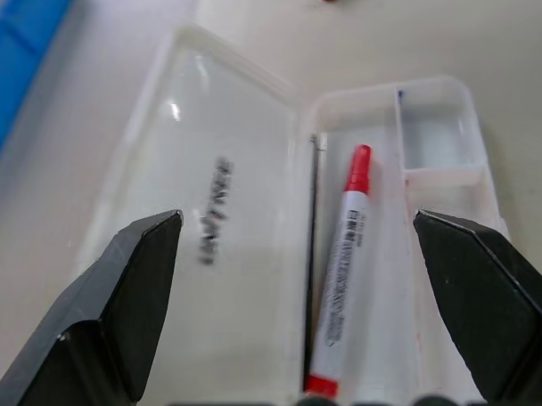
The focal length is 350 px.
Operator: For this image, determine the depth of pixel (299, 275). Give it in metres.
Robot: 0.172 meters.
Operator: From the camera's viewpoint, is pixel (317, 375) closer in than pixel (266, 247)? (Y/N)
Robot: Y.
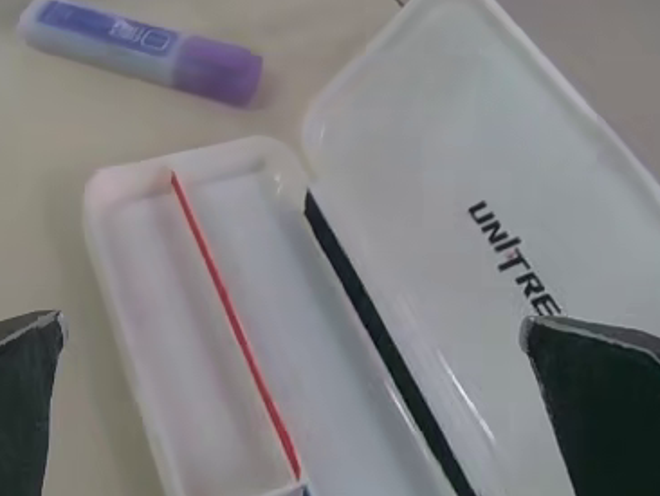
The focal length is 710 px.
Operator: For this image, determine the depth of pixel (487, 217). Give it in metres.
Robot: 0.240 meters.
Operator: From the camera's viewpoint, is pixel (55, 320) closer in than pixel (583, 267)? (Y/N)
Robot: Y.
